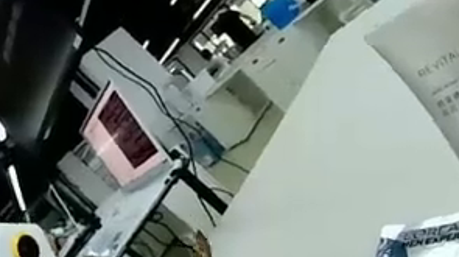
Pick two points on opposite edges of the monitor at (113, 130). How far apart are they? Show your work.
Actual size ≈ 22.4 cm
Opposite edges: (94, 105), (146, 173)
Size in the image = √((146 − 94)² + (173 − 105)²) = 86 px
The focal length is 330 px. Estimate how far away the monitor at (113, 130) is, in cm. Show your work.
Distance = focal length × actual size / size in the image = 330 × 22.4 / 86 = 86.0 cm
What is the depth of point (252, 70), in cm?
306.6
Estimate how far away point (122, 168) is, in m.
0.901
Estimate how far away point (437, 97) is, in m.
0.126
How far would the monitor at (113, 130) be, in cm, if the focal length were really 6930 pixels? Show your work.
Distance = focal length × actual size / size in the image = 6930 × 22.4 / 86 = 1805.0 cm
